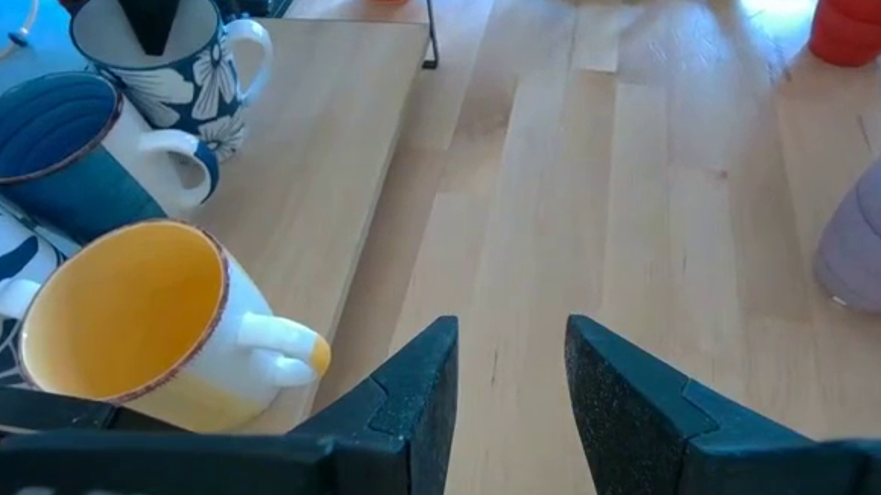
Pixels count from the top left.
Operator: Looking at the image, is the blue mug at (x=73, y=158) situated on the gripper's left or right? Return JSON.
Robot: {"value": "left"}
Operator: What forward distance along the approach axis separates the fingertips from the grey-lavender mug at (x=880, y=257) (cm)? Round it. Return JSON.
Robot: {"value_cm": 17}
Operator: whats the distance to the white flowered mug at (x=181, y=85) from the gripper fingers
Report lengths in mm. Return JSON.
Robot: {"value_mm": 298}
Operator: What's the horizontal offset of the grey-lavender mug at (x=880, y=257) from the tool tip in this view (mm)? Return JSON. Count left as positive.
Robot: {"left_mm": -232}
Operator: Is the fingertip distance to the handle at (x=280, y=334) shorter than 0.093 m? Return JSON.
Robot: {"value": false}
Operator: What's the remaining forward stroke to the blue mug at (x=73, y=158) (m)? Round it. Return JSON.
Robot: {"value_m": 0.16}
